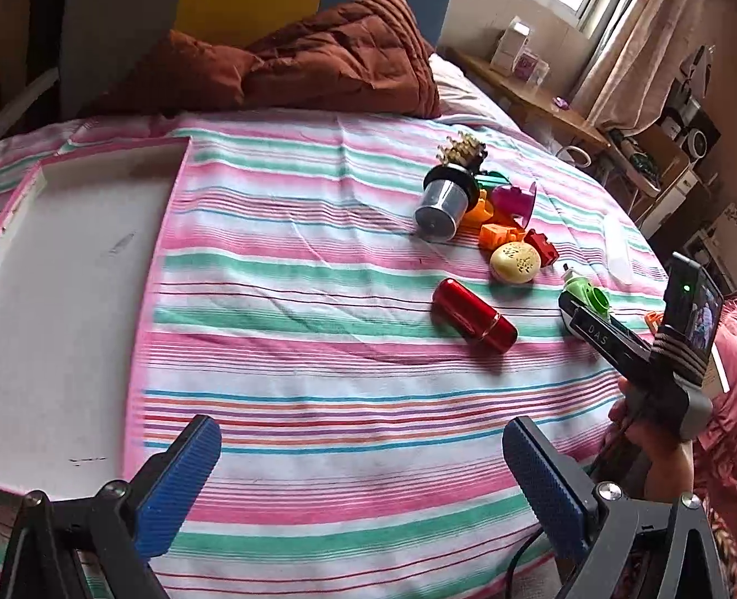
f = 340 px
> Point (x=145, y=452) vs point (x=560, y=112): is the first one nearer the camera?
yep
> I need to know: is point (x=392, y=363) over 290mm from the camera?
nope
> Could you estimate how far point (x=523, y=150) is from the camera? A rough figure will do.
538mm
> Which is more close to camera, point (x=375, y=305) or point (x=542, y=274)?
point (x=375, y=305)
> At what distance from the camera does point (x=627, y=343) appear? A rough figure will do.
185mm
